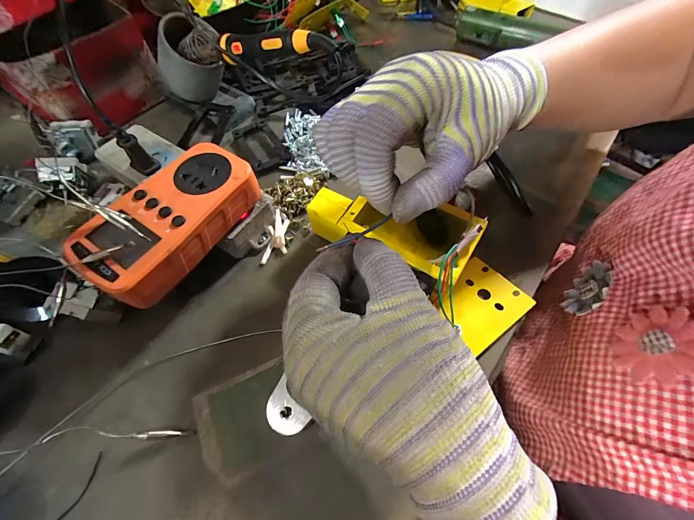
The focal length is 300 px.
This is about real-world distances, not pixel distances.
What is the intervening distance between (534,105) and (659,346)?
0.158m

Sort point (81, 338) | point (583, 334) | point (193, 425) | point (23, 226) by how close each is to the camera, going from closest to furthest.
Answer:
point (583, 334), point (193, 425), point (81, 338), point (23, 226)

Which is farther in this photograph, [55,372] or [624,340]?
[55,372]

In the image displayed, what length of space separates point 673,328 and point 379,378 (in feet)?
0.464

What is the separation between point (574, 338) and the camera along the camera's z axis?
7.32 inches

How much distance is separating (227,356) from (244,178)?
0.435 feet

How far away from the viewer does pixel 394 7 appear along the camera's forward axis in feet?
1.704

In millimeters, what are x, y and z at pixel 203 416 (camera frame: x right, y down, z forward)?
(-96, 105, 205)

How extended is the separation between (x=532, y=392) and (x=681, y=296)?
94mm

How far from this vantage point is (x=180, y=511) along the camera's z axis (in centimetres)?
17.9

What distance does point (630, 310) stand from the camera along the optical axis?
16.8 cm

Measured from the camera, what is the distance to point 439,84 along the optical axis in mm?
153

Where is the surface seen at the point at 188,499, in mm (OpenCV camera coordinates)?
(-94, 143, 182)

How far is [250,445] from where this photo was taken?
197 mm

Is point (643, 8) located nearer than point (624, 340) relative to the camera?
No

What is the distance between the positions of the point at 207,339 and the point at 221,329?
12 mm

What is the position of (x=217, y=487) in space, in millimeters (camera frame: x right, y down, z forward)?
(-79, 138, 185)

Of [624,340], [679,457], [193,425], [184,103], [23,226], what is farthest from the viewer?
[184,103]

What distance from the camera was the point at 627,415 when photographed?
0.141 metres

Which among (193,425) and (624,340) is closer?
(624,340)

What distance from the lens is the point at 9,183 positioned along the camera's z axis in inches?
10.09

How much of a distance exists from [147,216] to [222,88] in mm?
251

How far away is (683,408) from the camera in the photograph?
125 millimetres
